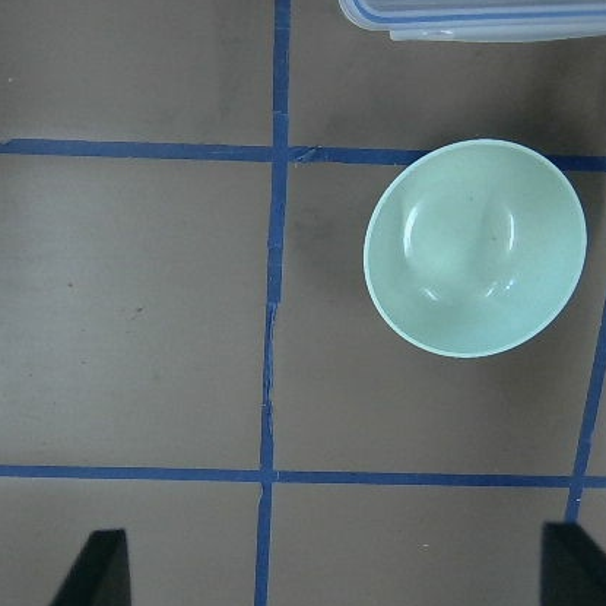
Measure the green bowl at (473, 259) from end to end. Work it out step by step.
Real span ≈ 13.3 cm
Edges: (364, 248), (584, 248)
Span in the image = 584 - 364 = 220 px
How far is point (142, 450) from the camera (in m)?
0.51
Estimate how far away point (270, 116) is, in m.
0.44
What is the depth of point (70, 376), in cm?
49.1
